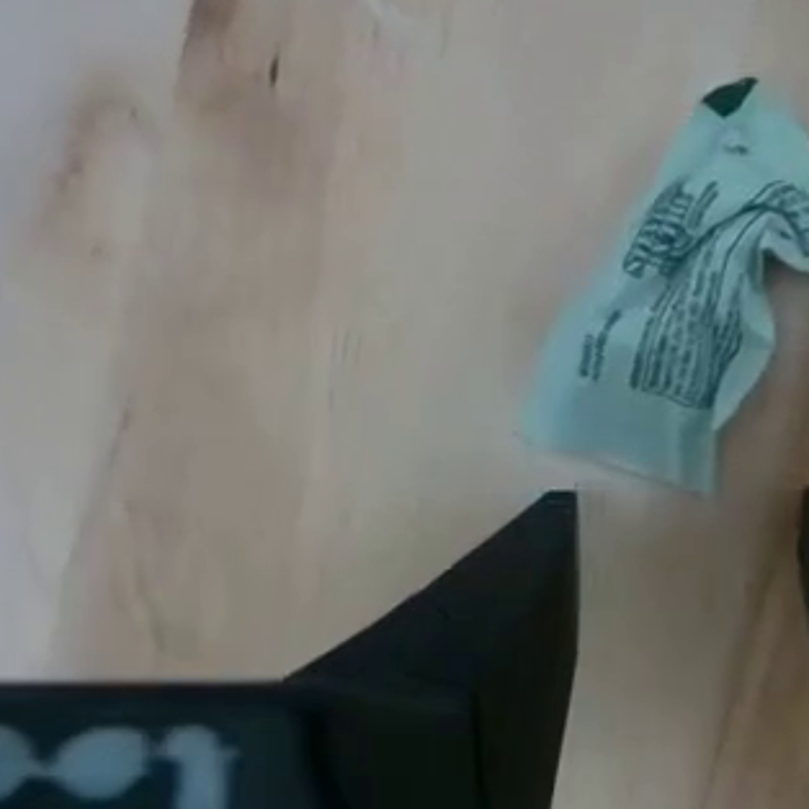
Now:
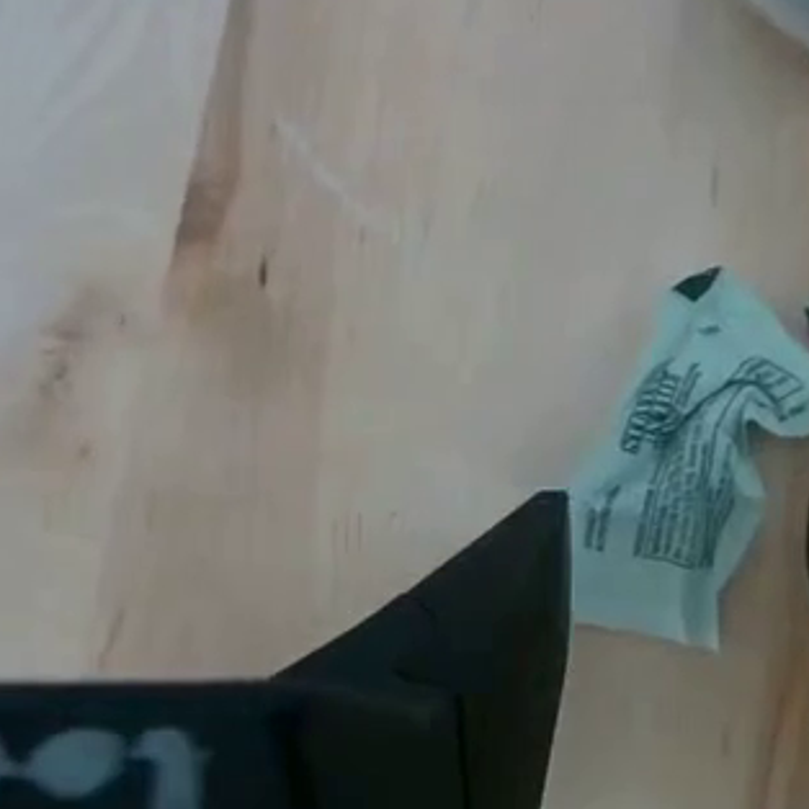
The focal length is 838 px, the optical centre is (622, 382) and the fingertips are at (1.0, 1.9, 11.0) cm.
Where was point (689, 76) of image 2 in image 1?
out of view
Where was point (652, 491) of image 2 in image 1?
[654, 319]
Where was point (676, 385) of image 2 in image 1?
[689, 205]
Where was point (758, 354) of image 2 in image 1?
[786, 178]
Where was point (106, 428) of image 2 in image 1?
[117, 231]
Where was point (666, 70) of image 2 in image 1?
out of view
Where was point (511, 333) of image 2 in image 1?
[524, 145]
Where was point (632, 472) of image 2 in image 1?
[634, 297]
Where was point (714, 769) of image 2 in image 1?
[700, 629]
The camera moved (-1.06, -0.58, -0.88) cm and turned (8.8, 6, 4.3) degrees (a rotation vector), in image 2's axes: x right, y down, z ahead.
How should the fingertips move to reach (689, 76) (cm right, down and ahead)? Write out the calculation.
Match in image 1: out of view, so can't triangulate
Depth ≈ 12.8 cm
Right of the camera = (x - centre x) * depth / focal length = (689 - 622) * 12.8 / 838 = 1.0 cm
Down from the camera = (y - centre y) * depth / focal length = (76 - 382) * 12.8 / 838 = -4.7 cm
From the fingertips = (right, down, depth) - fingertips = (1.0, -4.7, 12.8) - (1.0, 1.9, 11.0) = (0.0, -6.6, 1.8) cm
Would closing now pinch that exact spot? no
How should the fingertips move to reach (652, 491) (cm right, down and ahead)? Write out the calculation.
Match in image 1: (654, 319)
Lens distortion: small
With the camera's turn undone = (654, 319) rotated by (-8.8, -6, -4.3) degrees = (566, 449)
Shift in x = 566 - 652 = -86 px
Pixels from centre = 566 - 622 = -56 px
Depth = (focal length * move right - pixels from centre * move ahead) / shift = (838 * (-1.06) - (-56) * (-0.88)) / (-86) = (-888.28 - 49.28) / (-86) = -937.56 / (-86) = 10.9 cm
Right of the camera = (x - centre x) * depth / focal length = (652 - 622) * 10.9 / 838 = 0.4 cm
Down from the camera = (y - centre y) * depth / focal length = (491 - 382) * 10.9 / 838 = 1.4 cm
From the fingertips = (right, down, depth) - fingertips = (0.4, 1.4, 10.9) - (1.0, 1.9, 11.0) = (-0.6, -0.5, -0.1) cm
Would closing now pinch that exact spot? yes
